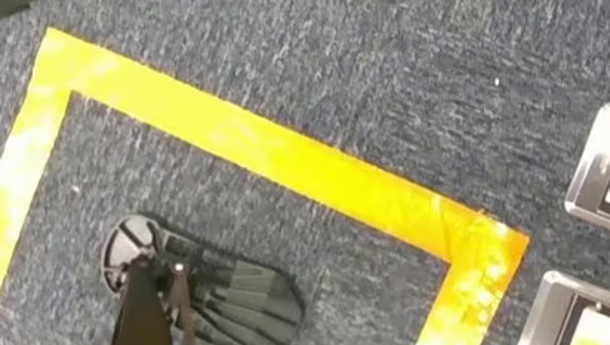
### Depth estimate for point (x=332, y=98), please. In cm, please.
~67.0 centimeters

### Need depth of point (x=224, y=89) from the camera. In cm, please.
~70.2 centimeters

### how far away is point (x=159, y=261) from the camera in this shot
In cm, please.
~70.8 centimeters

### As seen in the photo, which lies farther from the camera: point (x=510, y=49) or point (x=27, y=302)?
point (x=27, y=302)

### Give me the range from the camera to point (x=341, y=295). In cm, please.
~69.1 centimeters

### Depth estimate for point (x=0, y=144), please. In cm, please.
~78.7 centimeters

